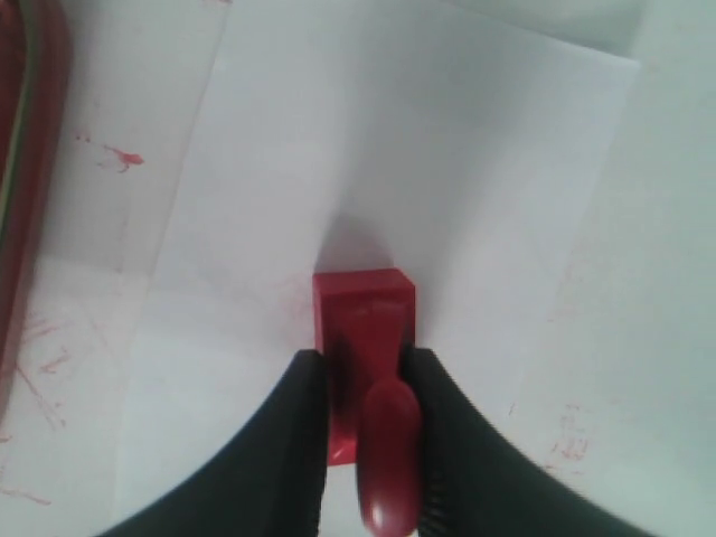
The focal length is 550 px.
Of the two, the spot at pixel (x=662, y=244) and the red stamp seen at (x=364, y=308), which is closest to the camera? red stamp seen at (x=364, y=308)
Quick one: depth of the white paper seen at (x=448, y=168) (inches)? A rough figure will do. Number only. 5
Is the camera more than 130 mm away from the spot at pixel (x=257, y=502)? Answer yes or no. No
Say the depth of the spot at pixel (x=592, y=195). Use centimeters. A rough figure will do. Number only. 14
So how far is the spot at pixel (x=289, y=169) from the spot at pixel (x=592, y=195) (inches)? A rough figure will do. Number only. 3
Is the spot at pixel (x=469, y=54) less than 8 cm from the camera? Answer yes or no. No
